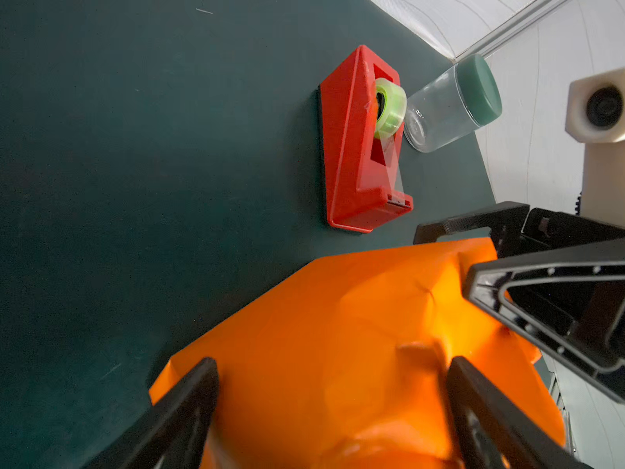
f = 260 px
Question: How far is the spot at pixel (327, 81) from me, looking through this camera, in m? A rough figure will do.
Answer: 0.27 meters

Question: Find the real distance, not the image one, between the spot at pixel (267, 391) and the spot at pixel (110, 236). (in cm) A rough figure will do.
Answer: 13 centimeters

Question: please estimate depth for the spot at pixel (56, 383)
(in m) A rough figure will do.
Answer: 0.13 meters

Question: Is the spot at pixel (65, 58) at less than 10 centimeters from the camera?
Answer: nope

